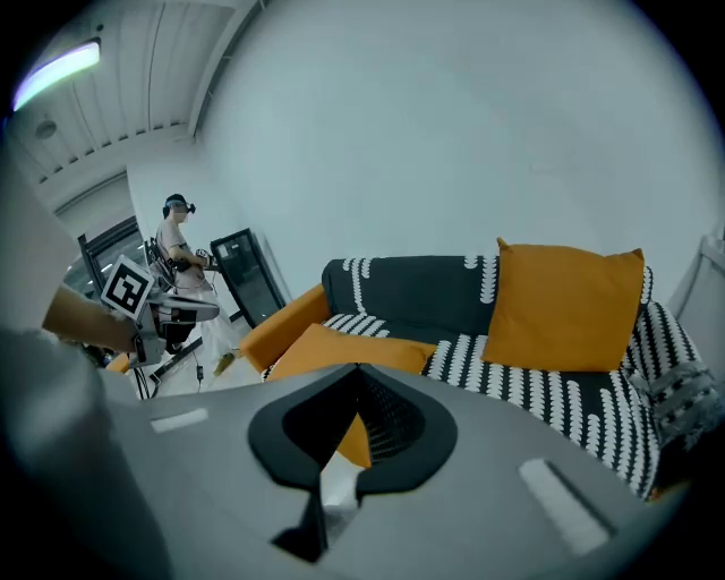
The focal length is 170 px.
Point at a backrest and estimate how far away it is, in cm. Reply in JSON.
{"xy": [449, 292], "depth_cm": 62.4}
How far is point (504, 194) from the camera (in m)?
0.432
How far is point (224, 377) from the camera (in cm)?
121.1
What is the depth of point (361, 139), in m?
0.607
